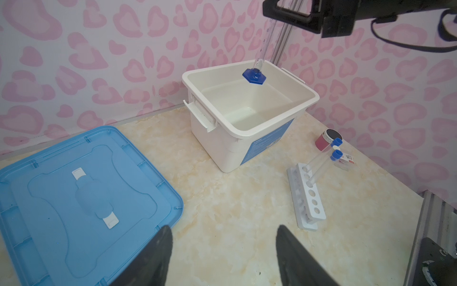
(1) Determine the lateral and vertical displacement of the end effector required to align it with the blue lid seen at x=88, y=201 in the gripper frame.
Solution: left 275 mm, down 161 mm
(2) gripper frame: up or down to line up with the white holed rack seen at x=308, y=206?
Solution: down
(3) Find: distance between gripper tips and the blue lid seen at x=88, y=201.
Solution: approx. 369 mm
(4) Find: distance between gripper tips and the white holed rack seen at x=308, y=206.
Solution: approx. 346 mm
